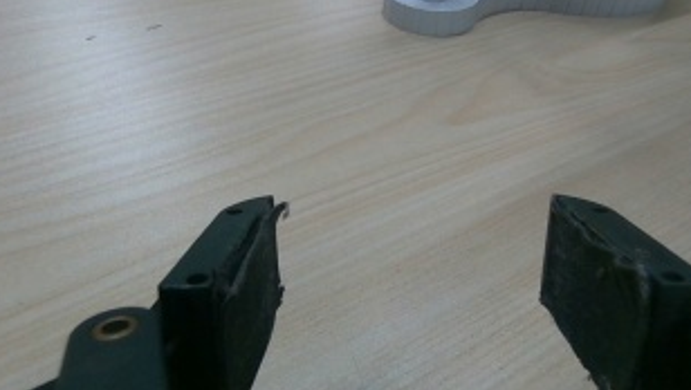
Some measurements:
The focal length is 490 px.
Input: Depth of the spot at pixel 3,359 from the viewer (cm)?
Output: 13.8 cm
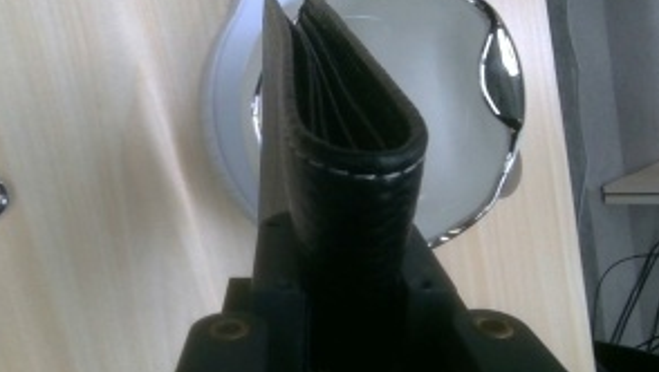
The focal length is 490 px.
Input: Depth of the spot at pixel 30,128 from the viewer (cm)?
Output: 22.3 cm
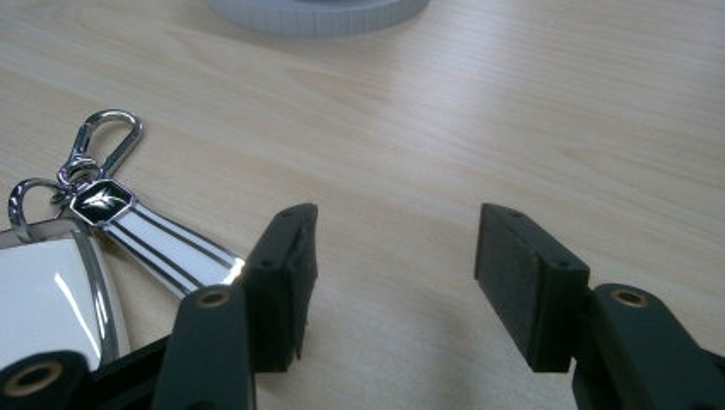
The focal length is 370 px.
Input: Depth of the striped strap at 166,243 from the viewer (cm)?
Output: 12.2 cm
